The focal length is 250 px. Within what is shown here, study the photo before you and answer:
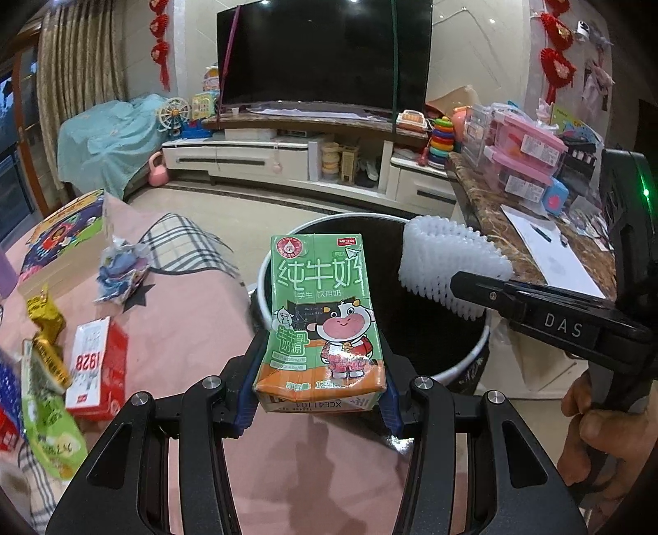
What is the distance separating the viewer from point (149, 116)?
127.2 cm

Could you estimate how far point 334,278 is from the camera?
0.360 ft

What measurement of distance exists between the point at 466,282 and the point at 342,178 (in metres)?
1.217

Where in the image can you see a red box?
(96, 371)

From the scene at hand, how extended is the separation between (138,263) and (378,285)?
0.279m

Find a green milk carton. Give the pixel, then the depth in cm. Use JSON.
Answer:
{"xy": [323, 325], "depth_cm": 9.6}

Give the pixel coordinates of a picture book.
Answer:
[61,230]

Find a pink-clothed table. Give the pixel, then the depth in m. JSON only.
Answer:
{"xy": [185, 329], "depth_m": 0.194}

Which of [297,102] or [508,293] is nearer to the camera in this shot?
[508,293]

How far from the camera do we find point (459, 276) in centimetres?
14.5

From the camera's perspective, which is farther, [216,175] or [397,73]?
[216,175]

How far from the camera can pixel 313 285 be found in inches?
4.25

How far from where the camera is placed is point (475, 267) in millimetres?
141

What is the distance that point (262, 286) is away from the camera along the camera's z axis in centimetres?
19.1

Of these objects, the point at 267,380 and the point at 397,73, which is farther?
the point at 397,73

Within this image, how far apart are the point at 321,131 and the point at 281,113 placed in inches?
10.83

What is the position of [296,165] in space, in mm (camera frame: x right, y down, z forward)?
(-106, -544, 1232)

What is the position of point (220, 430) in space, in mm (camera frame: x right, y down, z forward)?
(-29, 48, 62)

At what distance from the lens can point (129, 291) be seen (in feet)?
0.679

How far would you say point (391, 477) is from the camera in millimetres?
116
